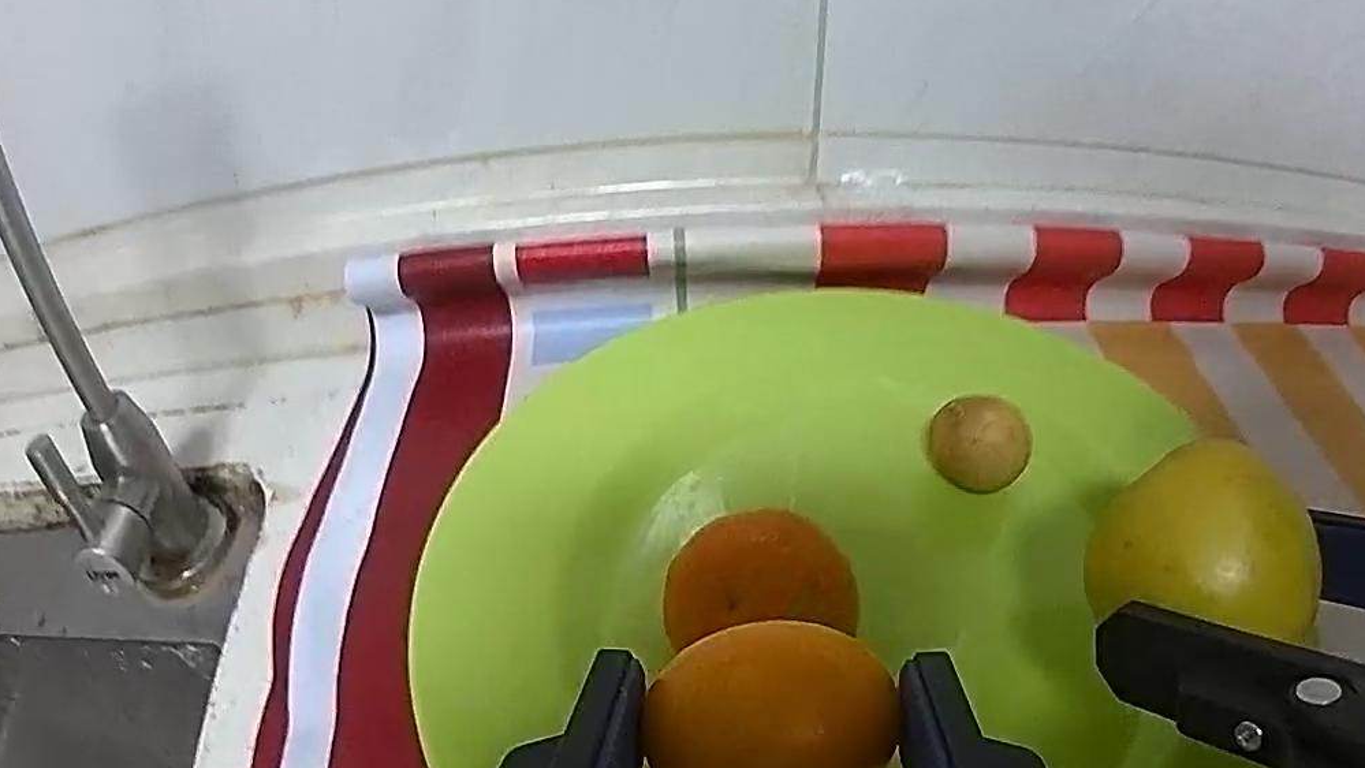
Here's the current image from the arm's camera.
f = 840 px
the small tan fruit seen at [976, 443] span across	0.029 m
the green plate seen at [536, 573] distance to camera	0.193 m
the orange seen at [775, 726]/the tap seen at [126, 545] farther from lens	The tap
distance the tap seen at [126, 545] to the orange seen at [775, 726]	0.199 m
